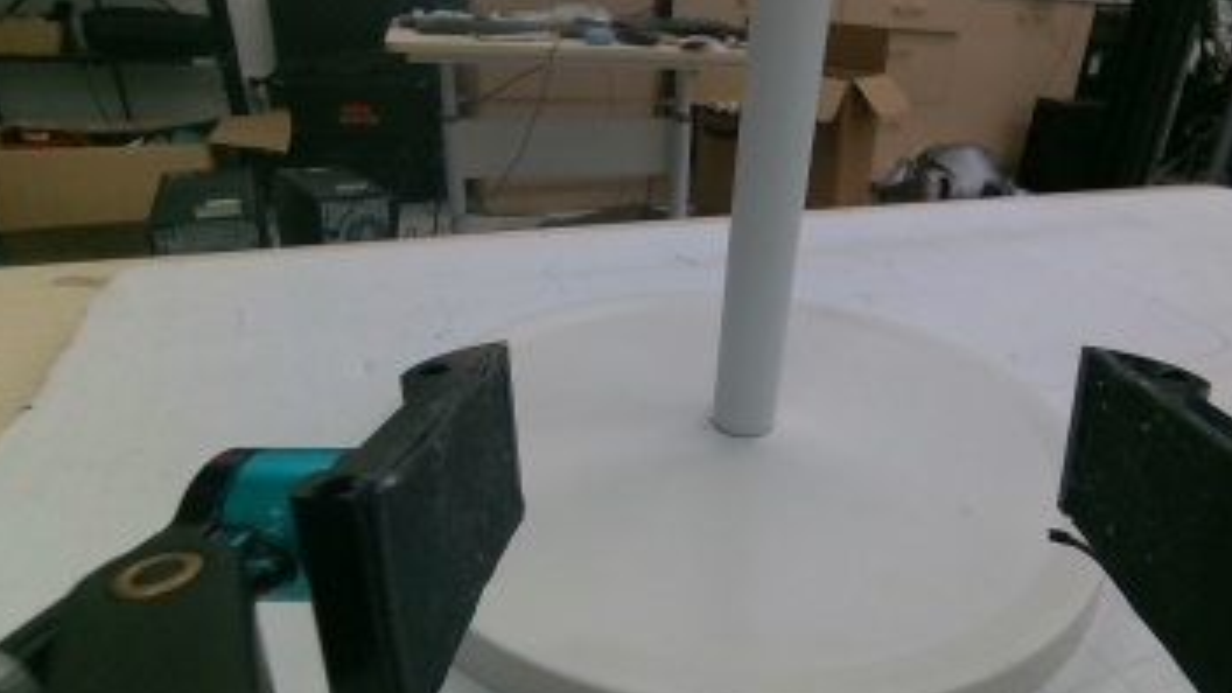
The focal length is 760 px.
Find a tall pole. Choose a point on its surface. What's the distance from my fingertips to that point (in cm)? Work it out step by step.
Where the fingertips would meet: at (787, 395), depth ~ 11.2 cm
Tall pole: at (771, 180), depth ~ 19.5 cm
Forward = object depth - fingertip depth = 19.5 - 11.2 = 8.3 cm
Right of the fingertips ~ 0.4 cm
Down from the fingertips ~ -5.0 cm
Straight-line distance = sqrt(forward**2 + right**2 + down**2) = sqrt(8.3**2 + 0.4**2 + (-5.0)**2) = 9.7 cm
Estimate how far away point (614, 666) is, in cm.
14.8
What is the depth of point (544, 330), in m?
0.28
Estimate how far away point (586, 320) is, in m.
0.29
